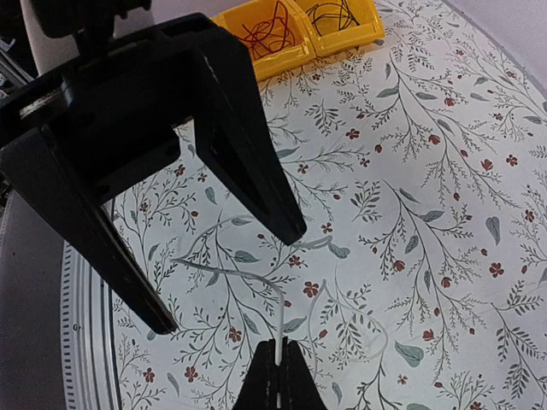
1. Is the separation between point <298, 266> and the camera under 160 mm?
no
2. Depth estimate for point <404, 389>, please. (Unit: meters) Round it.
I'd say 0.22 m.
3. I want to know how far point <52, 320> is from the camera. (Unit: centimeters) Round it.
That's 37 cm.
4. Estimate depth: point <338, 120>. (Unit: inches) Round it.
It's roughly 15 in from the lens.
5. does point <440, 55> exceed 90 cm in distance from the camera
no
